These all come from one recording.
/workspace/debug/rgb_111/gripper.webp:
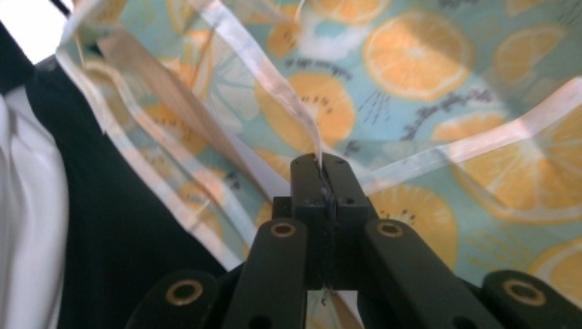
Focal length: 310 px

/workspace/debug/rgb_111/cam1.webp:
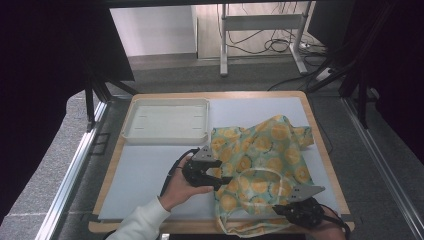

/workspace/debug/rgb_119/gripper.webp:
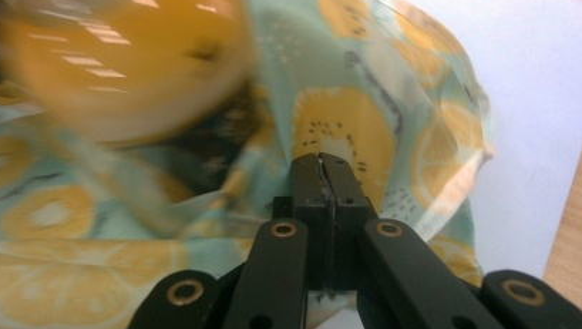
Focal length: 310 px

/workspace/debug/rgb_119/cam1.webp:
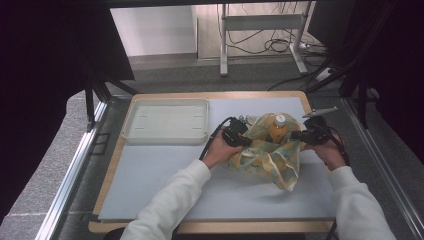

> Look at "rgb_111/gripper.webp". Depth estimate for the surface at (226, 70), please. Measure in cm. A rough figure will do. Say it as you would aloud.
seventeen centimetres
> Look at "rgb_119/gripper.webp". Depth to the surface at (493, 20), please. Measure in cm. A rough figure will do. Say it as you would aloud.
twenty-three centimetres
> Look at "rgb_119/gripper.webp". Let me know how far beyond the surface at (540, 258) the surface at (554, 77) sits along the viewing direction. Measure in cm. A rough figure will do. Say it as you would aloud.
five centimetres
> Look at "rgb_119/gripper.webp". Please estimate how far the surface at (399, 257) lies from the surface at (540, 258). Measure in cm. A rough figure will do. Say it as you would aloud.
fifteen centimetres
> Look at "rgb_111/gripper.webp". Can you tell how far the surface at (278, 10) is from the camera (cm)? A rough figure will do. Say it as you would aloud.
eighteen centimetres
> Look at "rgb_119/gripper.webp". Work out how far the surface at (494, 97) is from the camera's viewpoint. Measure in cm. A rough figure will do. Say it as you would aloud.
twenty-one centimetres
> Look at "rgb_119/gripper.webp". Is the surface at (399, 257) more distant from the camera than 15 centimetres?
no
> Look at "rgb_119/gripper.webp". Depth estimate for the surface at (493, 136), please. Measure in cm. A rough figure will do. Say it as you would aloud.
nineteen centimetres
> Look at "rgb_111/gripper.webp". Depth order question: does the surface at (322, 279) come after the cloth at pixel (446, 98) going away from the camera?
no
